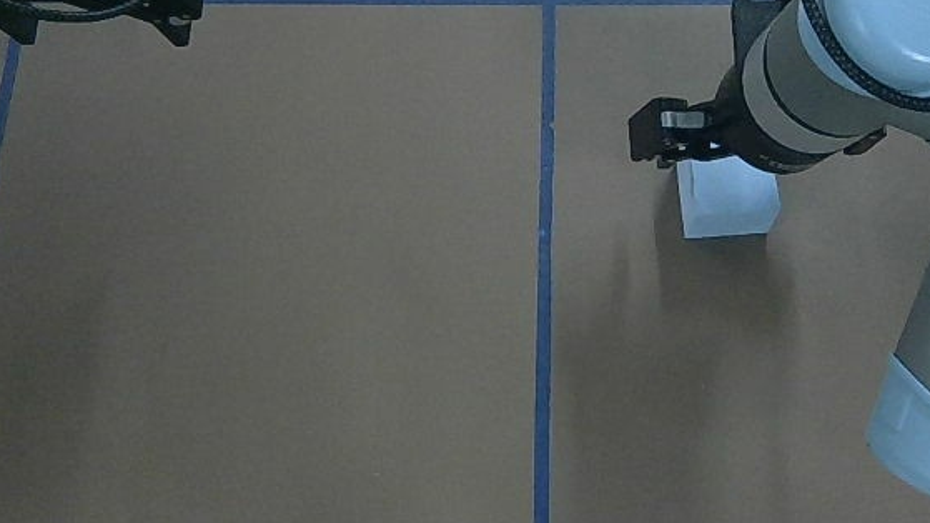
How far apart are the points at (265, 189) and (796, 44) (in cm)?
46.1
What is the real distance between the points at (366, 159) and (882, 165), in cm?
37.9
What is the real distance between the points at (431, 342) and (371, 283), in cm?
6.1
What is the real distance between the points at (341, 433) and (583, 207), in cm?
22.8
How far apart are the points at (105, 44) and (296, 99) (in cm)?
15.6
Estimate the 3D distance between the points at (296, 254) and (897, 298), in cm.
42.6
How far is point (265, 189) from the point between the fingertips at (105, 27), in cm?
20.3
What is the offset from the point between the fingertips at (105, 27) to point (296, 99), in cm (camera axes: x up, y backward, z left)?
-3.5, -19.2, -6.5
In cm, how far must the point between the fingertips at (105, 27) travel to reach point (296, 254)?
22.3
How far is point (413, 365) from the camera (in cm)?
79.8
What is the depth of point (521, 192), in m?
0.84
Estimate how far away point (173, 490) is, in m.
0.77
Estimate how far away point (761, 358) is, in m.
0.80
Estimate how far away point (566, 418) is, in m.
0.79
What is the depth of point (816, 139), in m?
0.58
